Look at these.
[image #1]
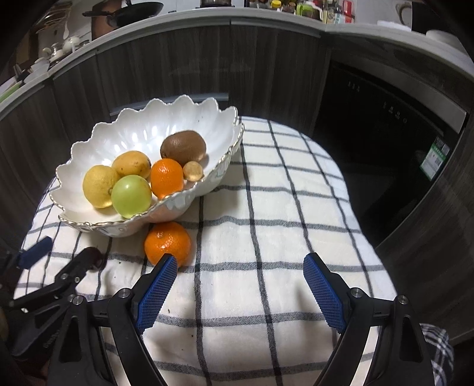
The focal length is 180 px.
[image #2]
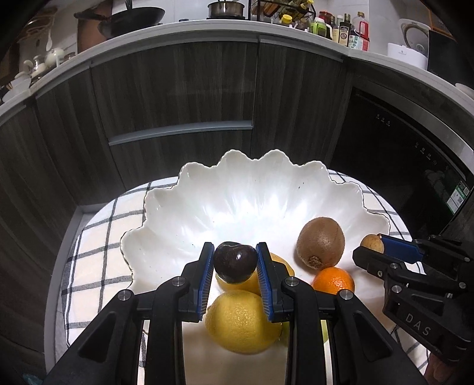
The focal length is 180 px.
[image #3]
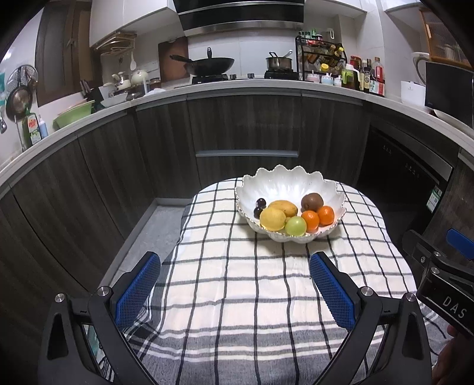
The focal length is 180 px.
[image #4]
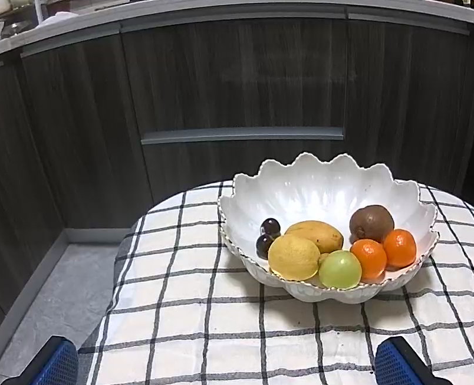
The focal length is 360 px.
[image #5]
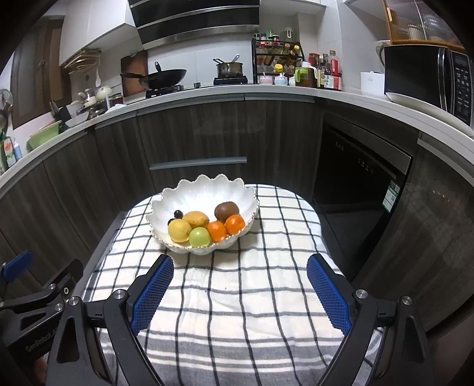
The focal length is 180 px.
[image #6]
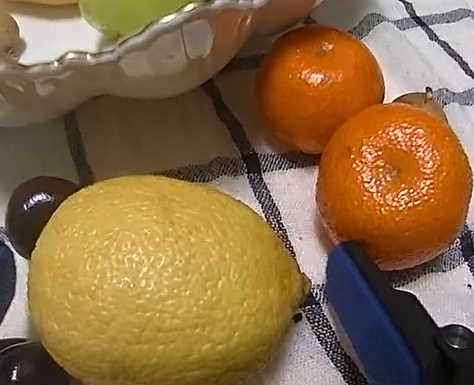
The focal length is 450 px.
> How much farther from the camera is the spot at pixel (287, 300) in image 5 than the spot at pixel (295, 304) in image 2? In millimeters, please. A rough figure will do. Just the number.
236
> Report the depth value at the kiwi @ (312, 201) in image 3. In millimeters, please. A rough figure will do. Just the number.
429
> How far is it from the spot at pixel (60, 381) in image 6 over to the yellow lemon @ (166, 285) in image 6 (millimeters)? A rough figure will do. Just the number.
45
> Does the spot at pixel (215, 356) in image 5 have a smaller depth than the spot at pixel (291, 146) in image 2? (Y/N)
Y
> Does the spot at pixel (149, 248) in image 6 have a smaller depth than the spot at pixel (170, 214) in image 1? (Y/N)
Y
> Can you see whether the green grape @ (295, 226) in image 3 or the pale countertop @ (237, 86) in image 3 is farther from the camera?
pale countertop
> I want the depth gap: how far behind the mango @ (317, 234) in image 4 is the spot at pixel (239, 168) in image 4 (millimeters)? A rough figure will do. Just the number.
635
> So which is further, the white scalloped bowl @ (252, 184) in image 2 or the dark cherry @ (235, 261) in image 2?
white scalloped bowl
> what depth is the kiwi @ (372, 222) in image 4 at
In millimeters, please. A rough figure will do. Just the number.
439
